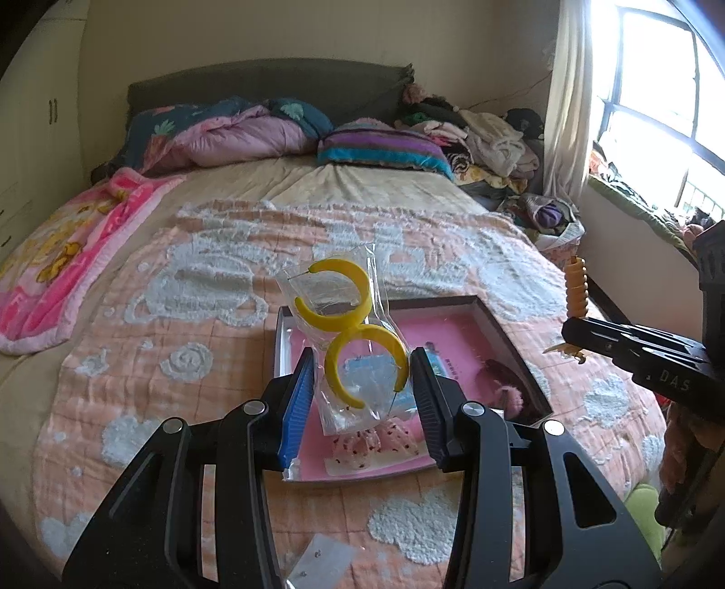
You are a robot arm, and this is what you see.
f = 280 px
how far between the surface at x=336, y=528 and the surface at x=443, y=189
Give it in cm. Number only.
104.7
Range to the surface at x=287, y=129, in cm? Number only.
107.5
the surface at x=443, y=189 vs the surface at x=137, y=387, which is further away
surface at x=443, y=189
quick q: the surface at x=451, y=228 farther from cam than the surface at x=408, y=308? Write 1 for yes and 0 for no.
1
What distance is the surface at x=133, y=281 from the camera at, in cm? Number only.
40.6
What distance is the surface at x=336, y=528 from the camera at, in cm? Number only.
18.3
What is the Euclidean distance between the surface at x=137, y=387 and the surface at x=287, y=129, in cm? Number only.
117.7
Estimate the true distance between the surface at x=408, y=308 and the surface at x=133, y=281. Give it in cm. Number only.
51.2
